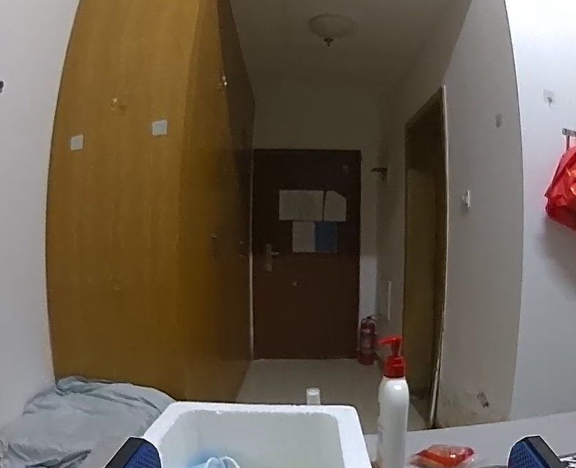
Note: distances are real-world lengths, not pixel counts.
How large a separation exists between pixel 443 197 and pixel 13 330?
2210 millimetres

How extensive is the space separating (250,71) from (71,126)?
220.4 cm

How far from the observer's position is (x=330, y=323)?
4.048 m

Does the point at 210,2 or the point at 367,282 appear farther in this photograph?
the point at 367,282

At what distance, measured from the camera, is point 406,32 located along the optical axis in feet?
8.513

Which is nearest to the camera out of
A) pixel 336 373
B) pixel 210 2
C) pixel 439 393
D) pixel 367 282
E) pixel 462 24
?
pixel 210 2

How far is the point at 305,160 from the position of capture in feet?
13.591

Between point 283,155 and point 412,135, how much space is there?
60.36 inches

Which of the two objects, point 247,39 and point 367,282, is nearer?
point 247,39

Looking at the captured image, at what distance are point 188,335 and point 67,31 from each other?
1.467m

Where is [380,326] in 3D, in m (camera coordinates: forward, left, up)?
(3.737, -0.854, -0.848)

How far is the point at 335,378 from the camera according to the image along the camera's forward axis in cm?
337.8

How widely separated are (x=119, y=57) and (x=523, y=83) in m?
1.634

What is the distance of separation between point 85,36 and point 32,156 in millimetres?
597

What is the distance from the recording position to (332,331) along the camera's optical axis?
4045mm

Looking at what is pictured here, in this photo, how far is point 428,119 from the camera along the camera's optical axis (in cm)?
259.2

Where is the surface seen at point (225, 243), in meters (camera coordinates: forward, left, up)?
(2.598, 0.389, -0.053)

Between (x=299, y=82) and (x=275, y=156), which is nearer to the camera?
(x=299, y=82)

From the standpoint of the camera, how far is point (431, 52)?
8.142 feet

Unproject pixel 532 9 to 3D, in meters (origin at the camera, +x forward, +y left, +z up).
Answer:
(1.456, -1.023, 1.073)

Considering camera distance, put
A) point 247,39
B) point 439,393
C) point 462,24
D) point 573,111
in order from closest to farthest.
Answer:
point 573,111 → point 462,24 → point 439,393 → point 247,39

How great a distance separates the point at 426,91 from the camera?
2599mm

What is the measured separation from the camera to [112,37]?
61.93 inches
